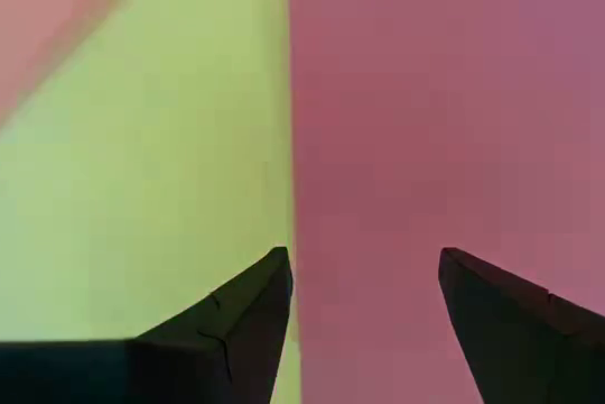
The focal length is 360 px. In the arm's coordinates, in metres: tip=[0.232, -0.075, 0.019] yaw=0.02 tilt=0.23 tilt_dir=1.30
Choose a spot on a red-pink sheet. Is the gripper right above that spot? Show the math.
Red-pink sheet: at (485, 147)
Spot straight below the gripper: (361, 243)
Gap right in the picture ≈ 0.044 m
Gap up in the picture ≈ 0.036 m
Picture right, in the arm's axes = (cos(yaw), sin(yaw)) = (cos(0.02), sin(0.02)) = (1.000, 0.020)
Picture up, in the arm's axes = (-sin(yaw), cos(yaw)) = (-0.020, 1.000)
Move = gap right · picture right + gap up · picture up = 0.044 · (1.000, 0.020) + 0.036 · (-0.020, 1.000) = (0.043, 0.037) m
New position = tip + move = (0.232, -0.075) + (0.043, 0.037) = (0.275, -0.038) m
Length of the move = √(0.043² + 0.037²) = 0.057 m
Lined up (within 0.02 m)? 0.057 ≥ 0.02, so no
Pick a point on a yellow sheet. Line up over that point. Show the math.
Yellow sheet: at (139, 191)
Spot straight below the gripper: (361, 243)
Gap right in the picture ≈ -0.079 m
Gap up in the picture ≈ 0.020 m
Picture right, in the arm's axes = (cos(yaw), sin(yaw)) = (cos(0.02), sin(0.02)) = (1.000, 0.020)
Picture up, in the arm's axes = (-sin(yaw), cos(yaw)) = (-0.020, 1.000)
Move = gap right · picture right + gap up · picture up = -0.079 · (1.000, 0.020) + 0.020 · (-0.020, 1.000) = (-0.079, 0.018) m
New position = tip + move = (0.232, -0.075) + (-0.079, 0.018) = (0.153, -0.057) m
Length of the move = √((-0.079)² + 0.018²) = 0.081 m
Lined up before moving (within 0.02 m)? 0.081 ≥ 0.02, so no
